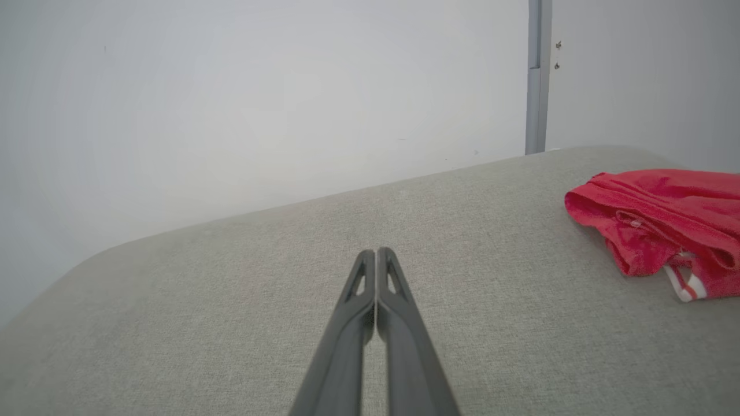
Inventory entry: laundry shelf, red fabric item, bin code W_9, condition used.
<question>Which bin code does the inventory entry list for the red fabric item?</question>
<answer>The entry lists bin code W_9.</answer>
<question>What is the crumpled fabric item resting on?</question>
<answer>A grey, fabric-like surface</answer>
<question>I'd like to know the distance between the garment @ (x=665, y=219) and pixel (x=477, y=203). In cm, please. Return JSON.</question>
<answer>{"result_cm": 16.9}</answer>
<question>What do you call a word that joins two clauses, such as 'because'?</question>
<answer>It is called a conjunction.</answer>
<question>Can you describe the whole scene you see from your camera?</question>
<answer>A grey, textured surface stretches across the view in front of a plain white wall, with a crumpled red fabric item lying at the right. A grey vertical strip runs up the wall behind it. Two dark gripper fingers point forward from the bottom, close together and holding nothing visible.</answer>
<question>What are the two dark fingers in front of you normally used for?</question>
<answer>They are normally used for gripping and picking up objects.</answer>
